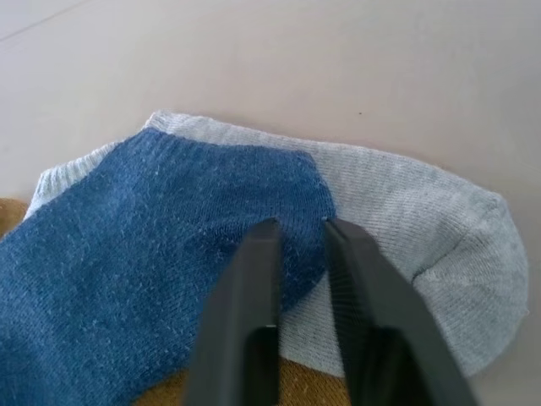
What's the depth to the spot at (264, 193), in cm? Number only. 10.8
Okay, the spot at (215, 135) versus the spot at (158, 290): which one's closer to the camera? spot at (158, 290)
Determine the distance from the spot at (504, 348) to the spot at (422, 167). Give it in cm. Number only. 5.7
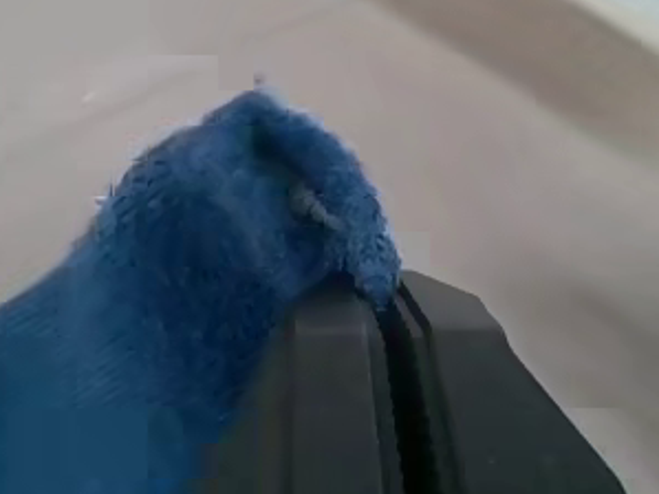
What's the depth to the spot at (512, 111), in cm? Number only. 48.0
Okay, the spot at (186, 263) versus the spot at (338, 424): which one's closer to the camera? spot at (338, 424)
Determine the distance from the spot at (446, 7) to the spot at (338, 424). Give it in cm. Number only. 50.4
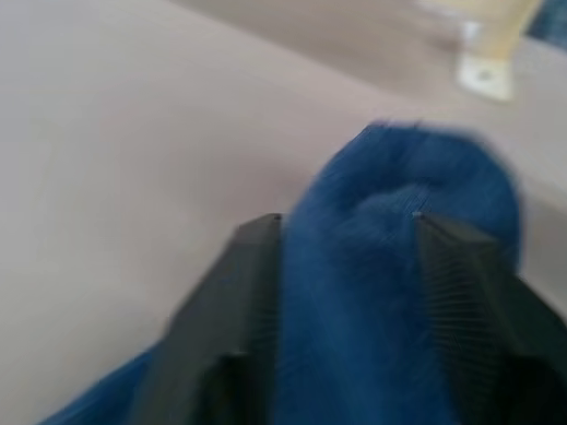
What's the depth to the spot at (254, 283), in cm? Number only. 7.2
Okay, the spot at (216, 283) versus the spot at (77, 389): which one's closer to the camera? spot at (216, 283)
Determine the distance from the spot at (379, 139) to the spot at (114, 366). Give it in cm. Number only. 9.4
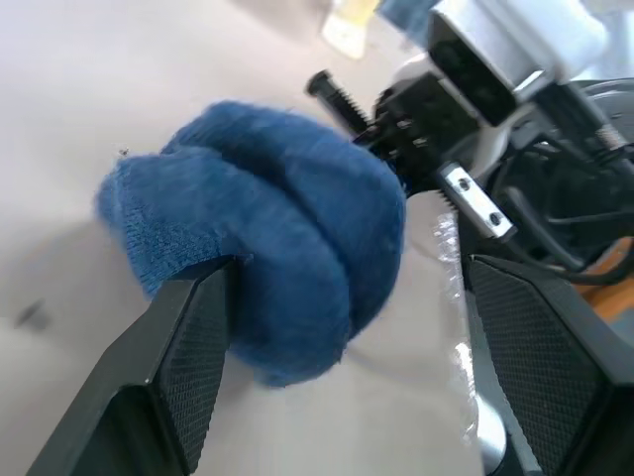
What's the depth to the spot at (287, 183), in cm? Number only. 9.6
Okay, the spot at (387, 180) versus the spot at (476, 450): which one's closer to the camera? spot at (387, 180)
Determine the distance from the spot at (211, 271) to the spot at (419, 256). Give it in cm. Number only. 16.5
